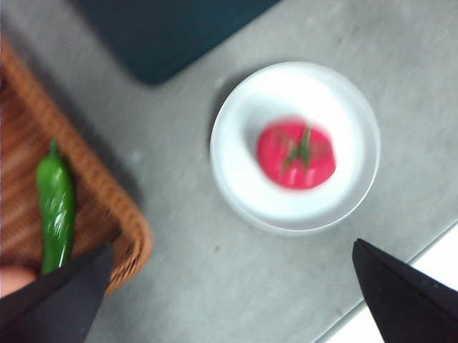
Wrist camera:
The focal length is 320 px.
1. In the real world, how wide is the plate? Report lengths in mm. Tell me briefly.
Around 190mm across.
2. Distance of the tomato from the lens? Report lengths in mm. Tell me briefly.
Close to 319mm.
